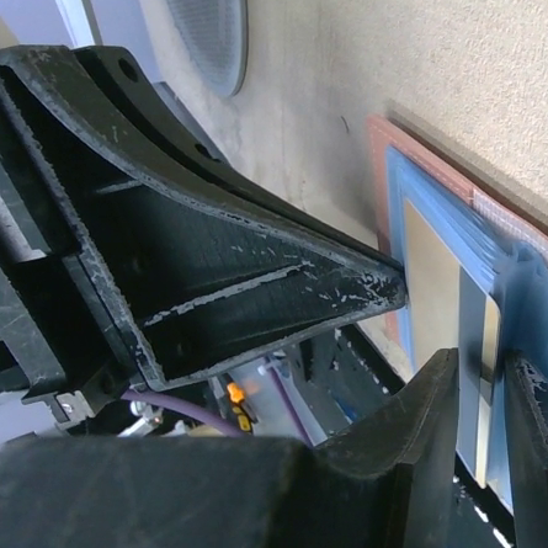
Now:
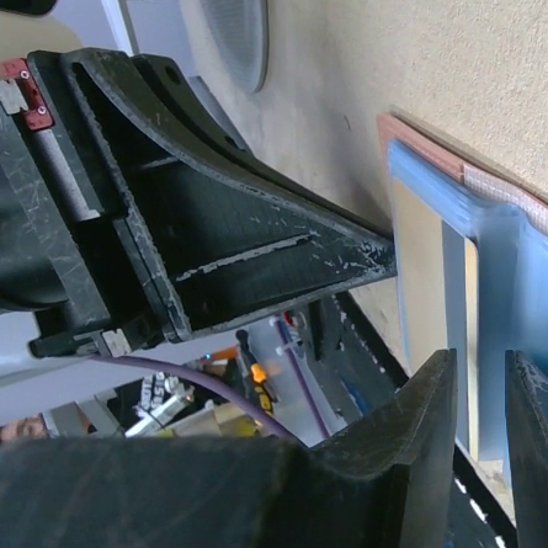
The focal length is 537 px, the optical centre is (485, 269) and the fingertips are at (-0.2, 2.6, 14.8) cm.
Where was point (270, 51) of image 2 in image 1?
[250, 49]
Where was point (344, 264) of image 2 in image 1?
[341, 296]
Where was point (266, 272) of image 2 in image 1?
[251, 308]
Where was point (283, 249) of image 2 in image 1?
[272, 282]
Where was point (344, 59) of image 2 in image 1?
[342, 54]
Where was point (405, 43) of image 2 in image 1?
[422, 32]
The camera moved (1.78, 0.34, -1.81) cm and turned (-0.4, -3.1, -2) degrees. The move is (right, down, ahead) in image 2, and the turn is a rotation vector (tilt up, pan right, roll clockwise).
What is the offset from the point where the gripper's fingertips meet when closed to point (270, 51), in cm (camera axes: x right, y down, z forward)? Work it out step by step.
Same point in image 1: (250, 49)
Lens distortion: small
Corrected for the turn = (250, 49) rotated by (0.4, 3.1, 2) degrees = (291, 42)
Shift in x = 291 - 270 = 21 px
Pixels from centre = 291 - 485 = -194 px
Depth = (focal length * move right - pixels from centre * move ahead) / shift = (537 * 1.78 - (-194) * (-1.81)) / 21 = (955.86 - 351.14) / 21 = 604.72 / 21 = 28.8 cm
Right of the camera: about -11.7 cm
Down from the camera: about -11.9 cm
Offset = (right, down, depth) - fingertips = (-11.7, -11.9, 28.8) - (-0.2, 2.6, 14.8) = (-11.5, -14.5, 14.0) cm
Between the fingers? no
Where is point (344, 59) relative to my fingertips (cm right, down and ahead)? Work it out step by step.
Same point in image 1: (342, 54)
Lens distortion: small
Corrected for the turn = (342, 54) rotated by (0.4, 3.1, 2) degrees = (380, 48)
Shift in x = 380 - 344 = 36 px
Pixels from centre = 380 - 485 = -105 px
Depth = (focal length * move right - pixels from centre * move ahead) / shift = (537 * 1.78 - (-105) * (-1.81)) / 36 = (955.86 - 190.05) / 36 = 765.81 / 36 = 21.3 cm
Right of the camera = (x - centre x) * depth / focal length = (344 - 485) * 21.3 / 537 = -5.6 cm
Down from the camera = (y - centre y) * depth / focal length = (59 - 269) * 21.3 / 537 = -8.3 cm
Offset = (right, down, depth) - fingertips = (-5.6, -8.3, 21.3) - (-0.2, 2.6, 14.8) = (-5.4, -10.9, 6.5) cm
Between the fingers? no
